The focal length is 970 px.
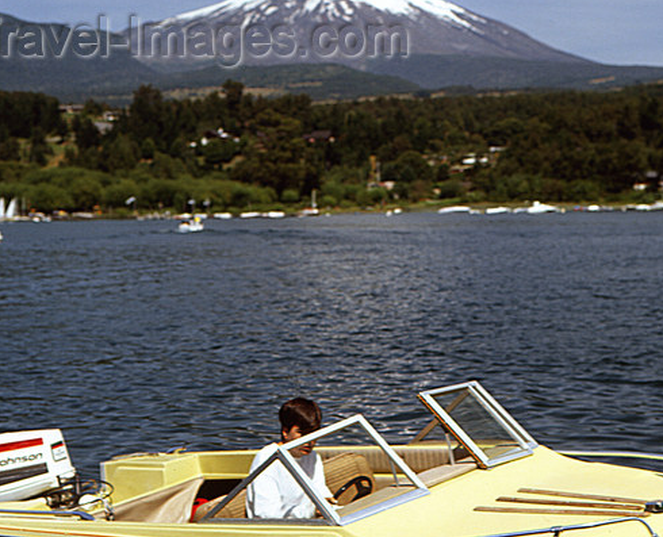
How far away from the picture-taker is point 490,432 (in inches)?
379

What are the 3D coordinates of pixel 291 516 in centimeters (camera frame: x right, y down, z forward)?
(-34, 210, 822)

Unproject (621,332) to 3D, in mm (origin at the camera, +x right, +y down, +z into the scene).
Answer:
(8081, 1771, 26795)

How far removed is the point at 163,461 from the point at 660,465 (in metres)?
7.17

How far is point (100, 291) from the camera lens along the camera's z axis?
4356 cm

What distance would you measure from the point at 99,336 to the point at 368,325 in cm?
803

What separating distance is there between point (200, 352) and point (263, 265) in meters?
37.0

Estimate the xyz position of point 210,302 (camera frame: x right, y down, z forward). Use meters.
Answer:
(-4.72, 1.32, 38.09)

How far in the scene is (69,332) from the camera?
2967 cm

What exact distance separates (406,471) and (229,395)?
1079cm

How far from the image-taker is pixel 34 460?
10407 mm

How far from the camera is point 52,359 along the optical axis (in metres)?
24.2

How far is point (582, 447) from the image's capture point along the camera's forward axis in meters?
14.1

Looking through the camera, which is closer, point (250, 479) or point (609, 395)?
point (250, 479)

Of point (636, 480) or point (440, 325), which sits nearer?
point (636, 480)

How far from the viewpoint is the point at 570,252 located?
6976cm

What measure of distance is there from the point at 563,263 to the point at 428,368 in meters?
38.9

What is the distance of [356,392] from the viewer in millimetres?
18790

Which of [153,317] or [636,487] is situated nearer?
[636,487]

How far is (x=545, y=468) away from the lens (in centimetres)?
921

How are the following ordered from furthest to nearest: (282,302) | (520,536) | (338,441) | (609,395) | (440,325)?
(282,302) → (440,325) → (609,395) → (338,441) → (520,536)

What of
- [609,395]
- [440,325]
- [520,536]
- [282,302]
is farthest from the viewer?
[282,302]

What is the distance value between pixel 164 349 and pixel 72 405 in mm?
7150
